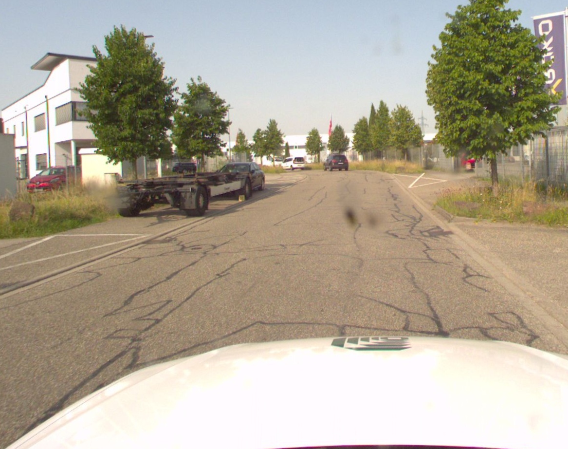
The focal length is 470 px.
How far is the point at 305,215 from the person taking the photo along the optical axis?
13.4 meters

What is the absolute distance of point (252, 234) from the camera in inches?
417

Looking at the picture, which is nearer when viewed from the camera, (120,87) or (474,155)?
(474,155)

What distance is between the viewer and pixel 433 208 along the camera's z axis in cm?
1306

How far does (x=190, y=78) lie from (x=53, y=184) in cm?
932

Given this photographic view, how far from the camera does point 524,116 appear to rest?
10.1m

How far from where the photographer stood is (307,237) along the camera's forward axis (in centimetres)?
954

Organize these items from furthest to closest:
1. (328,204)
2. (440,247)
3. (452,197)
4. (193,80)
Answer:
1. (193,80)
2. (328,204)
3. (452,197)
4. (440,247)

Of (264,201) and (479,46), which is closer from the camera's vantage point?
(479,46)

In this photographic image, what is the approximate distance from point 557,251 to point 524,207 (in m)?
2.71

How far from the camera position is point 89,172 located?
27054 mm

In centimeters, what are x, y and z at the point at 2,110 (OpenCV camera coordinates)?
(-3477, -1453, 6511)

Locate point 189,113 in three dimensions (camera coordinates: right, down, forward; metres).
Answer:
(-4.40, -5.31, 23.41)

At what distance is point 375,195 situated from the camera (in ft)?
61.5

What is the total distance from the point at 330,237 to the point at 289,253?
5.21 ft

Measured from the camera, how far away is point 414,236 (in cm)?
906

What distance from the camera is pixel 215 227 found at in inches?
485

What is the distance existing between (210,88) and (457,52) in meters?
15.6

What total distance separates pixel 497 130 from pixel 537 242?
12.1 ft

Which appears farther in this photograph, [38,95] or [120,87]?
[38,95]

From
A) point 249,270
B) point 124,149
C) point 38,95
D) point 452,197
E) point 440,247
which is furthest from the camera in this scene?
point 38,95

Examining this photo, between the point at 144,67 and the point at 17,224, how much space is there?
268 inches

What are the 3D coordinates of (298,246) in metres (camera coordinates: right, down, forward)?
(0.30, 0.37, 8.55)
